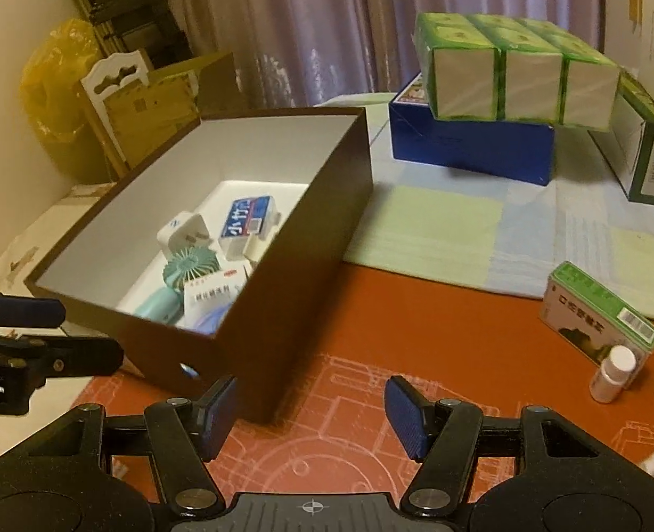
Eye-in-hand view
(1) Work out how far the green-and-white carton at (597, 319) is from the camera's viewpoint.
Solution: In this image, the depth of the green-and-white carton at (597, 319) is roughly 27.1 centimeters.
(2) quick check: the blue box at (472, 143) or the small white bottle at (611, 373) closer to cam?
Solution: Between the blue box at (472, 143) and the small white bottle at (611, 373), the one that comes first in depth is the small white bottle.
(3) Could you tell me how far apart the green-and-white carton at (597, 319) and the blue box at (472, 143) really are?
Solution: The blue box at (472, 143) lies at a distance from the green-and-white carton at (597, 319) of about 30.6 centimeters.
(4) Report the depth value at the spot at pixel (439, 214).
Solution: Along the camera's viewing axis, the spot at pixel (439, 214) is 46.8 centimeters out.
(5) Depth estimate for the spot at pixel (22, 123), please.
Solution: Relative to the camera, the spot at pixel (22, 123) sits at a depth of 115.7 centimeters.
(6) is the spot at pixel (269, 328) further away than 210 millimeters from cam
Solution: Yes
